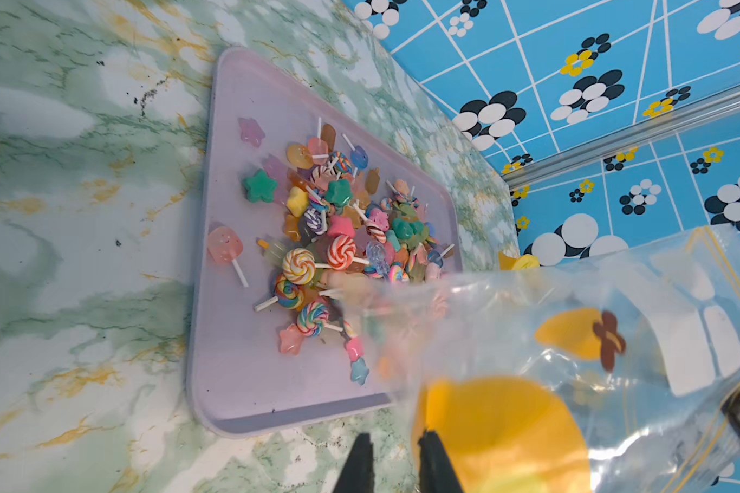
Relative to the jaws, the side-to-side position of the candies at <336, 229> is 4.4cm to the left.
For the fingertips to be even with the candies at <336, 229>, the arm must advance 21.0cm.
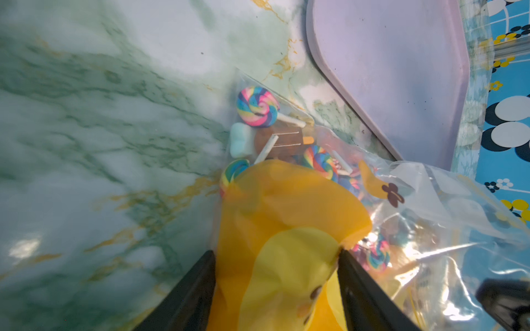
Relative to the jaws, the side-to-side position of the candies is 1.0cm to the left.
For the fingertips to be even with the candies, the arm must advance 4.6cm.
